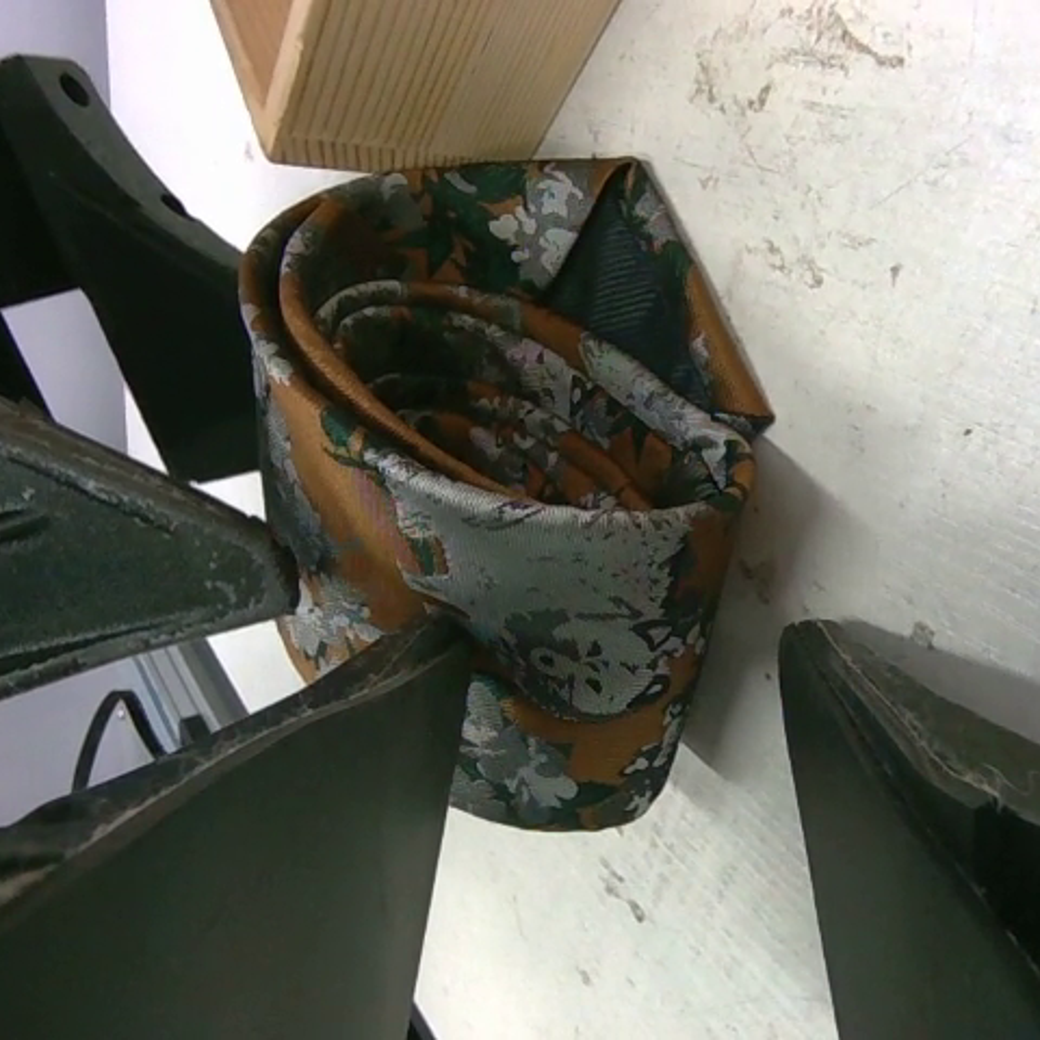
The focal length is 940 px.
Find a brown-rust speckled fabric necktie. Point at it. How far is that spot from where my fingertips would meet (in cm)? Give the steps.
Where the fingertips would meet: pixel (623, 634), depth ≈ 14.9 cm
Brown-rust speckled fabric necktie: pixel (512, 401), depth ≈ 17.1 cm
Forward = object depth − fingertip depth = 17.1 − 14.9 = 2.2 cm
Right of the fingertips ≈ -2.1 cm
Down from the fingertips ≈ -3.9 cm
Straight-line distance = √(forward² + right² + down²) = √(2.2² + (-2.1)² + (-3.9)²) = 4.9 cm
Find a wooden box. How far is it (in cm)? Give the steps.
Pixel: (391, 85)
Opposite edges: (241, 85), (570, 85)
Size in pixels = 570 − 241 = 329 px
Physical size ≈ 6.0 cm
Depth = focal length × physical size ÷ size in pixels = 940 × 6.0 ÷ 329 = 17.1 cm
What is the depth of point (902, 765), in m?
0.088
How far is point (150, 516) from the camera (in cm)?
13.2
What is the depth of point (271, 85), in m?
0.161
